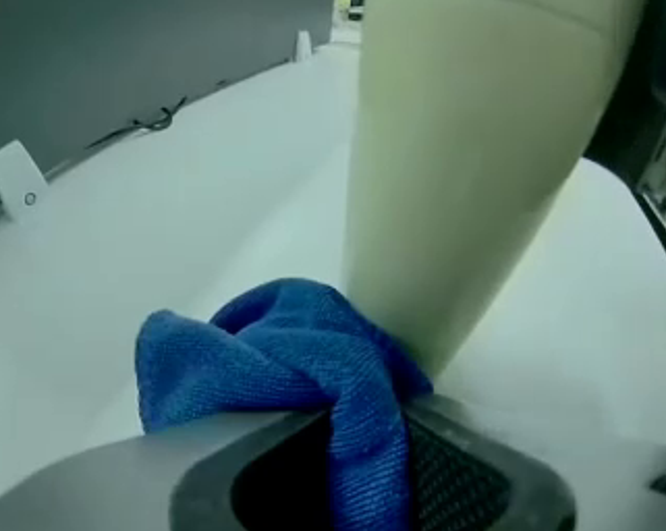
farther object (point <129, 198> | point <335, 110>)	point <335, 110>
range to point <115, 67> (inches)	9.9
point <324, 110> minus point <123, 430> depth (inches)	10.1
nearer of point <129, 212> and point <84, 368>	point <84, 368>
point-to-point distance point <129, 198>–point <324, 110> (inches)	10.5
